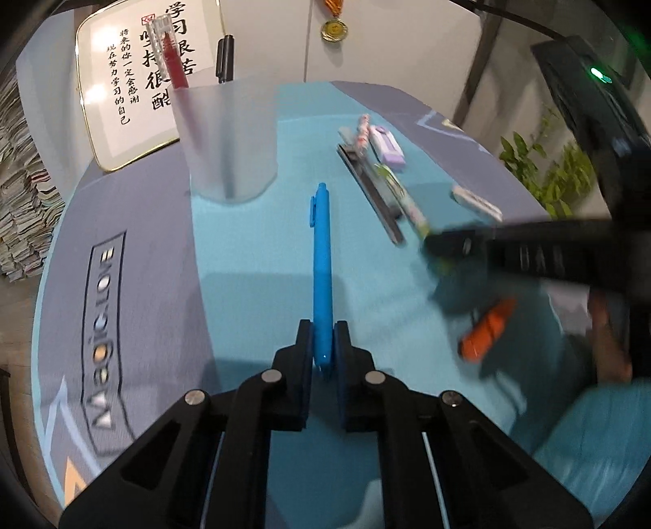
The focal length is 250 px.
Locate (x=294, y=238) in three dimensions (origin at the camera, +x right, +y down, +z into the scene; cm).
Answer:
(-2.1, -1.8, 16.4)

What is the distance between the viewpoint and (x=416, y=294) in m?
0.147

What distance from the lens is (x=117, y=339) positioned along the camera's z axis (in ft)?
0.350

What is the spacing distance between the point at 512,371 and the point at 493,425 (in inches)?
4.03

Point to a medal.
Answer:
(334, 29)

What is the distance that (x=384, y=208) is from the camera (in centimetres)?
18.4

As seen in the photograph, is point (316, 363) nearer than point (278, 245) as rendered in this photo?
Yes

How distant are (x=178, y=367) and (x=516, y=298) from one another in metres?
0.231

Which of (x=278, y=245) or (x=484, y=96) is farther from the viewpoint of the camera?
(x=484, y=96)

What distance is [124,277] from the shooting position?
0.131 metres

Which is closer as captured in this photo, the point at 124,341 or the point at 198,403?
the point at 198,403

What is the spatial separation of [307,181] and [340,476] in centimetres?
20.5

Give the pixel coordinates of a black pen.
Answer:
(223, 56)

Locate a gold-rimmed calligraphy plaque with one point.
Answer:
[118, 94]

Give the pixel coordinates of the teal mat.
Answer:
[252, 252]

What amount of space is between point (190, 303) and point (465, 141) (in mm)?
393

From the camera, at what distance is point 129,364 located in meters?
0.100

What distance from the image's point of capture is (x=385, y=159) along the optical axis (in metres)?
0.215

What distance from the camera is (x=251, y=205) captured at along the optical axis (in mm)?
178

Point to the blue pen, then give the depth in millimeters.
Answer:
(321, 265), 144 millimeters

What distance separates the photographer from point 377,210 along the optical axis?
0.183m

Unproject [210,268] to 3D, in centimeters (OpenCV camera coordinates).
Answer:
(-7.3, 0.2, 14.4)

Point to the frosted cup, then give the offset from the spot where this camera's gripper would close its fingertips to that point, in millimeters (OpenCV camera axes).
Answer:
(228, 138), offset (-61, -114, 1)
